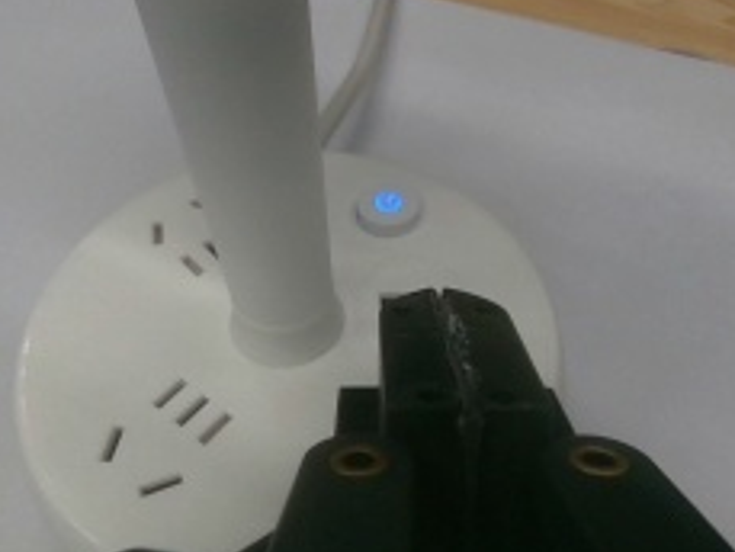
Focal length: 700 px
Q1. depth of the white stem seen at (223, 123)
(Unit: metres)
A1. about 0.101 metres

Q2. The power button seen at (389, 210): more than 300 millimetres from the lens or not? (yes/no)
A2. no

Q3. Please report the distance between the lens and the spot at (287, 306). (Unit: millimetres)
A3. about 133 millimetres

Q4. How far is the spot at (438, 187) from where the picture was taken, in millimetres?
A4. about 177 millimetres

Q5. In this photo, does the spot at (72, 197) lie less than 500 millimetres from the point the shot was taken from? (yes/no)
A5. yes

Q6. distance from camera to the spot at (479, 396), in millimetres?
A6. about 79 millimetres

